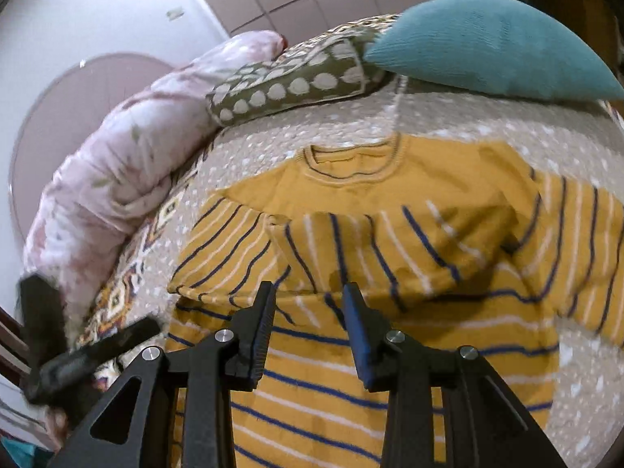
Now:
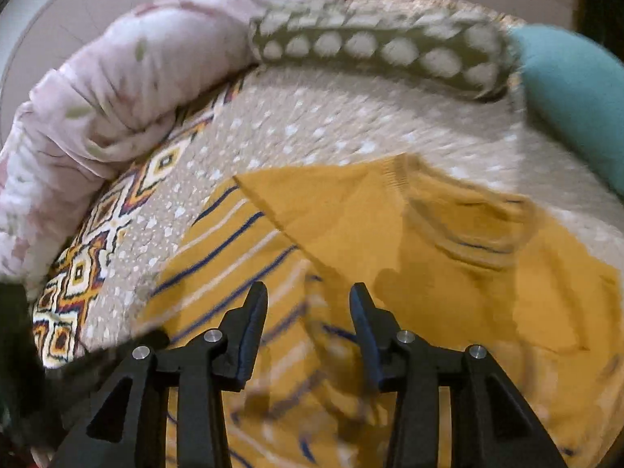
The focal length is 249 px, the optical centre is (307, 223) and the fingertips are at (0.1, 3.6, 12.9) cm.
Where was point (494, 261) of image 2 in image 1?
[369, 178]
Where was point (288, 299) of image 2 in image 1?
[258, 239]
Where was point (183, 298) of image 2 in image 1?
[199, 263]
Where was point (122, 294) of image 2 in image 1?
[152, 291]
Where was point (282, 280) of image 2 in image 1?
[259, 233]
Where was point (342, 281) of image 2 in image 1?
[282, 219]
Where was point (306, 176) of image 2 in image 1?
[253, 181]
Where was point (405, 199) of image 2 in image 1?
[308, 170]
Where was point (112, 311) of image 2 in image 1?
[145, 305]
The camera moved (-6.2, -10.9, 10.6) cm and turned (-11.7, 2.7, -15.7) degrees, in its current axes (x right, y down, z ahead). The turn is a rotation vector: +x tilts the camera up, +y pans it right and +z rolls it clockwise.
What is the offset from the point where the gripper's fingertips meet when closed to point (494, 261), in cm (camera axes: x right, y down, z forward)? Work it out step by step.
In image 1: (369, 178)
Lens distortion: too large to triangulate
Estimated depth ~ 14.3 cm
Right of the camera ~ 13.7 cm
Down from the camera ~ 2.7 cm
From the fingertips = (right, down, depth) - fingertips = (13.7, 2.7, 14.3) - (0.1, 3.6, 12.9) = (13.6, -0.9, 1.4) cm
Would closing now pinch that exact spot? no
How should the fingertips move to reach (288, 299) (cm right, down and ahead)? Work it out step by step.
In image 1: (258, 239)
Lens distortion: small
With the camera's turn undone = (258, 239) rotated by (11.7, -2.7, 15.7) degrees = (250, 173)
Disparity in y = 173 - 299 = -126 px
Pixels from centre = 173 - 223 = -50 px
Depth = (focal length * move down - pixels from centre * move ahead) / disparity = (249 * (-10.9) - (-50) * 10.6) / (-126) = (-2714.1 - (-530)) / (-126) = -2184.1 / (-126) = 17.3 cm
Right of the camera = (x - centre x) * depth / focal length = (288 - 307) * 17.3 / 249 = -1.3 cm
Down from the camera = (y - centre y) * depth / focal length = (299 - 223) * 17.3 / 249 = 5.3 cm
From the fingertips = (right, down, depth) - fingertips = (-1.3, 5.3, 17.3) - (0.1, 3.6, 12.9) = (-1.4, 1.7, 4.4) cm
Would closing now pinch that exact spot? no
